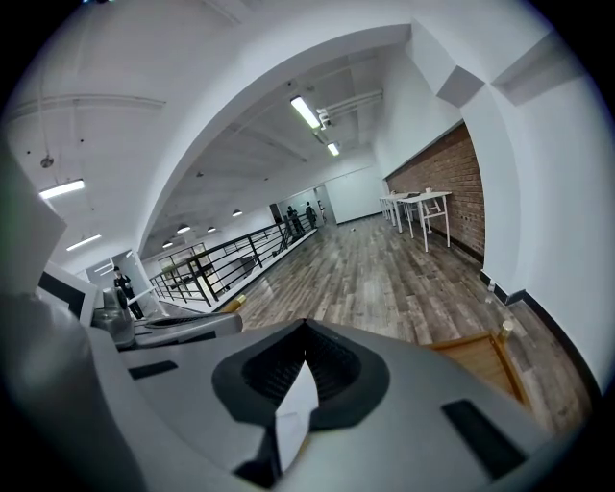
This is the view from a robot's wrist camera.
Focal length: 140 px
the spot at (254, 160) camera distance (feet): 14
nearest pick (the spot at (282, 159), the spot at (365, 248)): spot at (365, 248)
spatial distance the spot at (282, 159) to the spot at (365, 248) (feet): 15
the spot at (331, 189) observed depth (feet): 18
